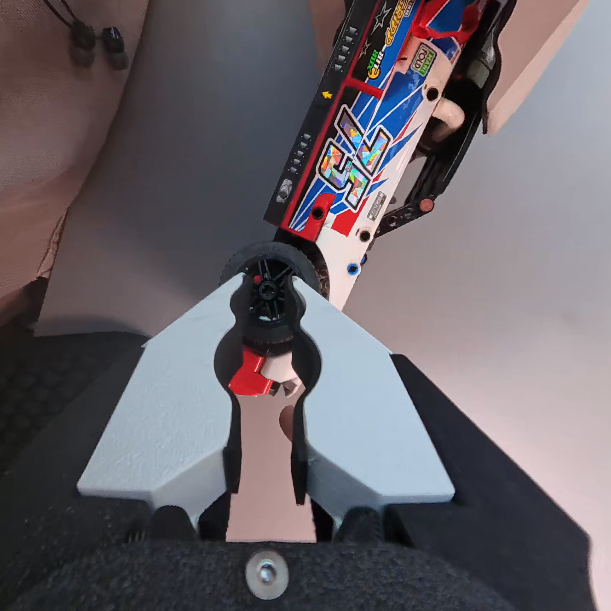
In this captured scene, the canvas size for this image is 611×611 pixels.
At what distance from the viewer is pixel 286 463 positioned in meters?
0.308

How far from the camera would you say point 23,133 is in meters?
0.192

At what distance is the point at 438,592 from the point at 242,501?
11.96 inches

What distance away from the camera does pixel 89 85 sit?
0.222m

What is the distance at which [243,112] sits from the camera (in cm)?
26.7

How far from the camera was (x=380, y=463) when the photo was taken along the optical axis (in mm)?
69

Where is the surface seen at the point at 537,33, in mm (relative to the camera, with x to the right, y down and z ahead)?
(77, -91, 137)

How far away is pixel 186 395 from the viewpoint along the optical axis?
79mm

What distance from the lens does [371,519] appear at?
2.34 inches

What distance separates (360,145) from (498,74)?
0.180ft

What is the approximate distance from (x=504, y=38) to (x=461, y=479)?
150mm

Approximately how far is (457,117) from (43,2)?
20.9 centimetres

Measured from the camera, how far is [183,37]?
258 mm

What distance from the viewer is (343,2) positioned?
151 millimetres

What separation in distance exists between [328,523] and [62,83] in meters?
0.361

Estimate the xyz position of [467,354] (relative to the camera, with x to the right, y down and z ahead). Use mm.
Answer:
(122, 39, 300)

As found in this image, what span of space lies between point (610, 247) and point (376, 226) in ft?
0.729

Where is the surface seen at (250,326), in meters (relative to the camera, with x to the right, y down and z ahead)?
(-0.023, 0.009, 0.148)
